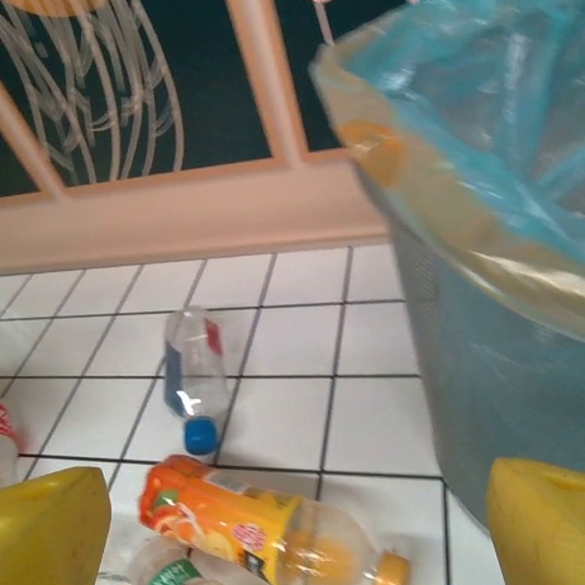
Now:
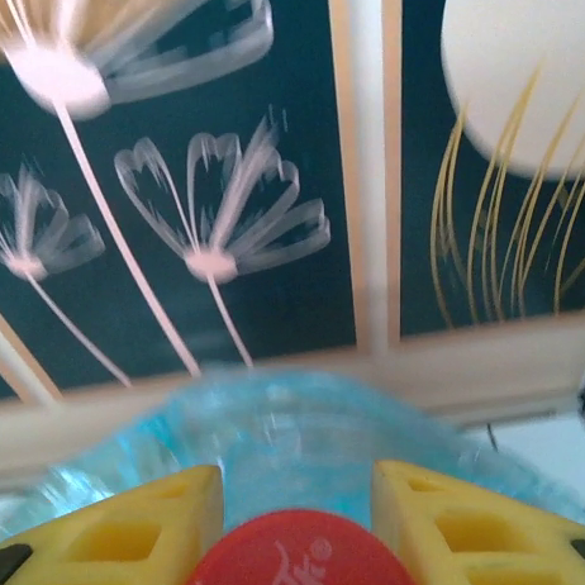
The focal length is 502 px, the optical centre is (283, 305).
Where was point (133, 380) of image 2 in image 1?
hidden
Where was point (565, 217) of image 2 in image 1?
out of view
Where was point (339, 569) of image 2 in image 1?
out of view
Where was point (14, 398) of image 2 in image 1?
[268, 154]
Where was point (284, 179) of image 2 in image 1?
out of view
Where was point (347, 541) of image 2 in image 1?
moved
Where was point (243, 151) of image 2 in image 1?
out of view
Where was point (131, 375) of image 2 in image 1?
hidden
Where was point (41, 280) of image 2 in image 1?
[328, 8]
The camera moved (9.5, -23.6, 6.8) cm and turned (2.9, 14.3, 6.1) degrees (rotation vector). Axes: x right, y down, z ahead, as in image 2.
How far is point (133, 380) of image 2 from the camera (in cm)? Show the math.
Match in image 1: hidden, so can't triangulate
Estimated depth ≈ 50.9 cm
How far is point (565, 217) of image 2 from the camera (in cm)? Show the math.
Match in image 1: out of view, so can't triangulate
Estimated depth ≈ 40.7 cm
